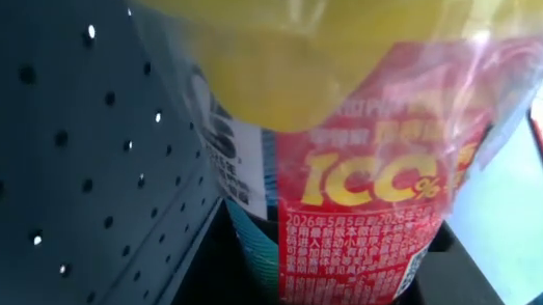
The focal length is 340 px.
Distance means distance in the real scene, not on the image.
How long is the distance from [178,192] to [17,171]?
0.10 m

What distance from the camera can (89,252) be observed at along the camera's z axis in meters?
0.14

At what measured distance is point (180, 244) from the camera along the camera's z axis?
0.22 meters

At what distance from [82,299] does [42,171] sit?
0.06 metres

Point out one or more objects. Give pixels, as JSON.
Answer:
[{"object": "can", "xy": [375, 213]}]

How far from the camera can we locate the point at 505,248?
257mm

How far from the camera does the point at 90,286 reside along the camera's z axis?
14.3cm

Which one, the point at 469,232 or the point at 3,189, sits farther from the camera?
the point at 469,232

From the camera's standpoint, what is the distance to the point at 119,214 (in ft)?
0.49

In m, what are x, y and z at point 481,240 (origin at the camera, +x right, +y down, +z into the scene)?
(0.171, 0.071, 0.263)

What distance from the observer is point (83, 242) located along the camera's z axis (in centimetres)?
13.3

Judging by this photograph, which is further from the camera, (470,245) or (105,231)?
(470,245)

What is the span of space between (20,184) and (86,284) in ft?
0.19

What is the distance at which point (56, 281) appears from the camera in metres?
0.12

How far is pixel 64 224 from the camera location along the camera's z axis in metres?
0.12

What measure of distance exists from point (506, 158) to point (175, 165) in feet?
1.12

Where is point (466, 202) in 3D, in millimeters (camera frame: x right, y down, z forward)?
(176, 45, 293)
